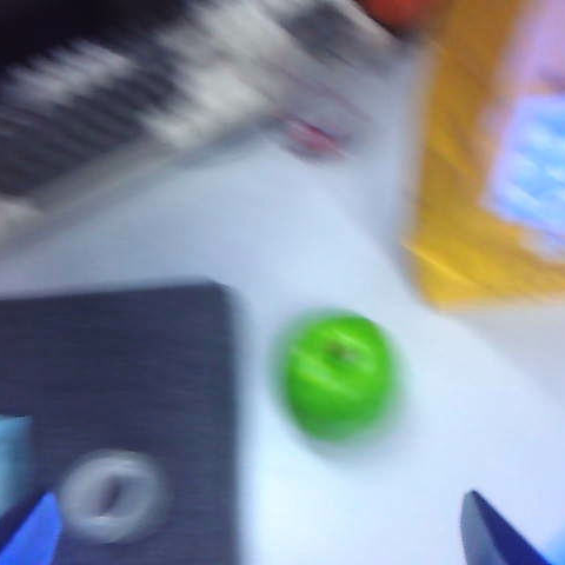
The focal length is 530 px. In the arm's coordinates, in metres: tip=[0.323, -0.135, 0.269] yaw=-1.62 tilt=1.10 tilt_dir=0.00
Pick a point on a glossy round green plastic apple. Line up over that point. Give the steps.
Glossy round green plastic apple: pixel (338, 367)
Spot straight below the gripper: below the picture
Offset right in the picture ≈ 0.009 m
Offset up in the picture ≈ 0.108 m
Picture right, in the arm's axes = (cos(yaw), sin(yaw)) = (cos(-1.62), sin(-1.62)) = (-0.049, -0.999)
Picture up, in the arm's axes = (-sin(yaw), cos(yaw)) = (0.999, -0.049)
Move = offset right × picture right + offset up × picture up = 0.009 × (-0.049, -0.999) + 0.108 × (0.999, -0.049) = (0.107, -0.014) m
Target = tip + move = (0.323, -0.135) + (0.107, -0.014) = (0.430, -0.149) m
Distance to move = √(0.107² + (-0.014)²) = 0.108 m
Lined up before moving (within 0.02 m)? 0.108 ≥ 0.02, so no
